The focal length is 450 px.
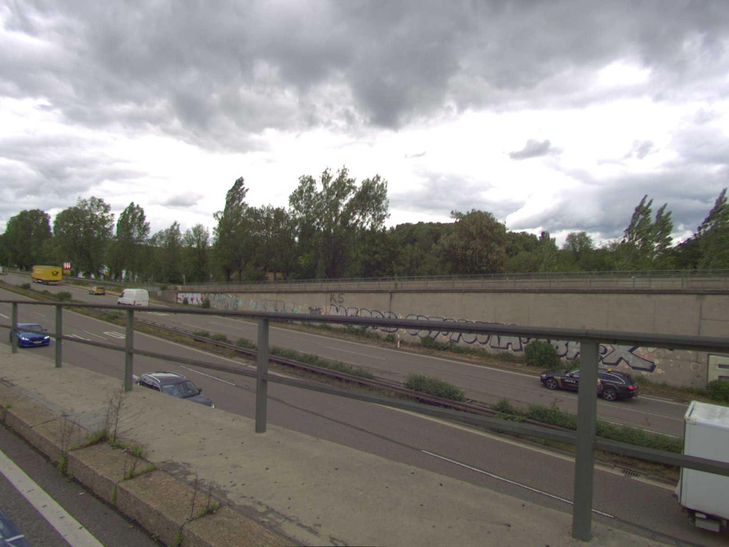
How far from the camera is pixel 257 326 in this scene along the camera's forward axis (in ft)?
161

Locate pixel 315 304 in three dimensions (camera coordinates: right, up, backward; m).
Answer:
(-5.09, -3.10, -47.23)

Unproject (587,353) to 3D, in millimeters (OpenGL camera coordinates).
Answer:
(14791, -5206, -31215)

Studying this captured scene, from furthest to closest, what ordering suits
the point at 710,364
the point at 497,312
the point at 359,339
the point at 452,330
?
the point at 359,339 > the point at 452,330 > the point at 497,312 > the point at 710,364

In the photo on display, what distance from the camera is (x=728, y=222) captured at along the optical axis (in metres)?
35.5

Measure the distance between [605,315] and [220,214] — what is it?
5850 centimetres

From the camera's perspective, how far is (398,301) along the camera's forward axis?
134ft

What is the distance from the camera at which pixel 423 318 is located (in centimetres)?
3905

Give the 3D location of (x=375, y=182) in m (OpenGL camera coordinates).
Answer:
(1.54, 13.03, -67.22)

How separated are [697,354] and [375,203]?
44.4m

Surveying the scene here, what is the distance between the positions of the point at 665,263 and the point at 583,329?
58.4 ft

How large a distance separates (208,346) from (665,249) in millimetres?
40719

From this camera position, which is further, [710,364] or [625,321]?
[625,321]

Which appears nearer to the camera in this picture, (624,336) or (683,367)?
(683,367)

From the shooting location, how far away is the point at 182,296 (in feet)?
218

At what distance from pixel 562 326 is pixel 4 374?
105 feet

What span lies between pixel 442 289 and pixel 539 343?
13661mm

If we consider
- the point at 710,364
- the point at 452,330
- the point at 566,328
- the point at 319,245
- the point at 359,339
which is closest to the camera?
the point at 710,364

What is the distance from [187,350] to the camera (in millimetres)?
33392

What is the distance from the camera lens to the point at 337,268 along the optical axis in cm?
7403

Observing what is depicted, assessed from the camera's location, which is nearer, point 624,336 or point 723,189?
point 624,336

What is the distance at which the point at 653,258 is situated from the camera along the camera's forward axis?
43.6 m

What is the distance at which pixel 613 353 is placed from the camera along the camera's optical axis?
30.2 m
